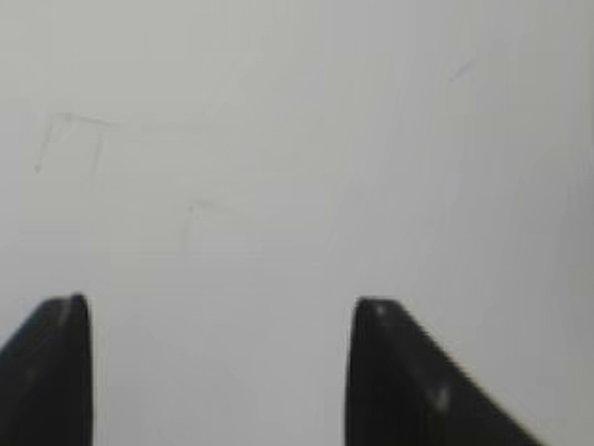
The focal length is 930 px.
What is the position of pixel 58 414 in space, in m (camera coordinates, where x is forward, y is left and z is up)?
(0.097, 0.025, -0.020)

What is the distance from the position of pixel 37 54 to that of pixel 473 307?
0.239m

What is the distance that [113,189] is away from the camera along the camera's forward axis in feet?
1.360

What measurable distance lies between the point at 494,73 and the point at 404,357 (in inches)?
17.31

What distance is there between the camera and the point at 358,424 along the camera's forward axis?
11.5 centimetres

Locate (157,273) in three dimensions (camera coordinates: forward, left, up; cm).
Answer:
(39.6, 5.9, -2.1)

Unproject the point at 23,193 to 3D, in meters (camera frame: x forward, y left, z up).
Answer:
(0.402, 0.119, 0.012)

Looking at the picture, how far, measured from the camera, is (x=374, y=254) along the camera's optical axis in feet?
1.405

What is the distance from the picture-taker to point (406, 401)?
9.6 cm

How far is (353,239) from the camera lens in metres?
0.430

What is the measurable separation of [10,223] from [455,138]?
8.95 inches

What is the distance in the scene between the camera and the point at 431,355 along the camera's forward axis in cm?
10.6

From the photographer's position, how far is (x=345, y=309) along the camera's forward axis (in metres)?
0.408

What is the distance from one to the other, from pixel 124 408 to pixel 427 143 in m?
0.207

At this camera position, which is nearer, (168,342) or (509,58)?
(168,342)

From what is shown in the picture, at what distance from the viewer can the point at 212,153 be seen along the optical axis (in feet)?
1.446

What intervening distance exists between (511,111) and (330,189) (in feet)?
0.405

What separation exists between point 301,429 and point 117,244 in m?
0.108

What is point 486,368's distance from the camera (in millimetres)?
410

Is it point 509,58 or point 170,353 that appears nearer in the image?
point 170,353
